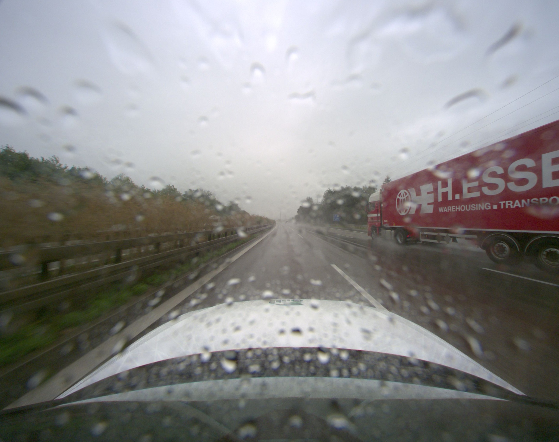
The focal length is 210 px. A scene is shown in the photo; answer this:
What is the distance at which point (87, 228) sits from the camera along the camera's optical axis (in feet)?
14.0

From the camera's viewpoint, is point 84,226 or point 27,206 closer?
point 27,206

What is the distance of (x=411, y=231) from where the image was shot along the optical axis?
11283 millimetres

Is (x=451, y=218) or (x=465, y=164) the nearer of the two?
(x=465, y=164)

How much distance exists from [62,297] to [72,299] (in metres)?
0.37

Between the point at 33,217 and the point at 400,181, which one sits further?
the point at 400,181

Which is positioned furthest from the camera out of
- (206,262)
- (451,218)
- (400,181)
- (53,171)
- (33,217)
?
(53,171)

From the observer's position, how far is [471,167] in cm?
786

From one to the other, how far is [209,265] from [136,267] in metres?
2.84

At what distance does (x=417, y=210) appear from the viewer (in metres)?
11.0

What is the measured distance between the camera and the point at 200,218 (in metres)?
10.3

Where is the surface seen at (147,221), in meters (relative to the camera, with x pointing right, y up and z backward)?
(-4.19, -0.04, -6.44)

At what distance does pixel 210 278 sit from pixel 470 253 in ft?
30.8

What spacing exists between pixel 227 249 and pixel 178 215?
10.7 ft

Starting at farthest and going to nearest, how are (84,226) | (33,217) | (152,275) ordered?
(152,275), (84,226), (33,217)

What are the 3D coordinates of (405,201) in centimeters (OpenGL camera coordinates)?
(702, 103, -1204)

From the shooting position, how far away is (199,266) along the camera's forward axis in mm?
6802

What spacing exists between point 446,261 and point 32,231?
485 inches

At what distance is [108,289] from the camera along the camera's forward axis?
4.54 metres

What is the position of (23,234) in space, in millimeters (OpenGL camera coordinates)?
(-4425, -249, -3556)

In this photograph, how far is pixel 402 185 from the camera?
12.4 meters

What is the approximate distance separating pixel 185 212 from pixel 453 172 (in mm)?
11082

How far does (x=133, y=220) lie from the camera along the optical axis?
504cm
